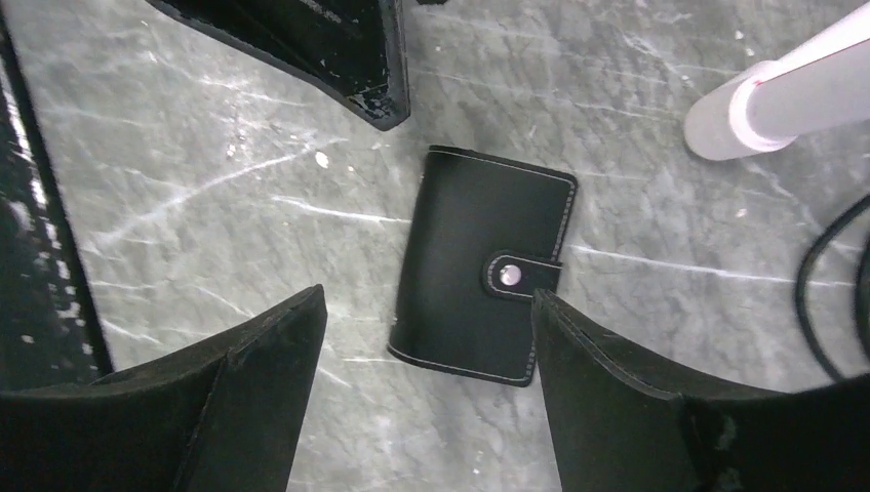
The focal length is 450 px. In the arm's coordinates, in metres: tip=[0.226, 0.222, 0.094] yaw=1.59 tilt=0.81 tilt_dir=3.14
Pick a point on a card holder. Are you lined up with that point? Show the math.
Card holder: at (477, 267)
Where the gripper would land, going straight down: (427, 276)
Error right in the image ≈ 0.023 m
Error up in the image ≈ 0.005 m
Image right, in the arm's axes = (cos(yaw), sin(yaw)) = (cos(1.59), sin(1.59)) = (-0.019, 1.000)
Image up, in the arm's axes = (-sin(yaw), cos(yaw)) = (-1.000, -0.019)
Move = error right × image right + error up × image up = 0.023 × (-0.019, 1.000) + 0.005 × (-1.000, -0.019) = (-0.005, 0.023) m
New position = tip + move = (0.226, 0.222) + (-0.005, 0.023) = (0.221, 0.245) m
Distance to move = √((-0.005)² + 0.023²) = 0.024 m
Lined up (within 0.02 m)? 0.024 ≥ 0.02, so no
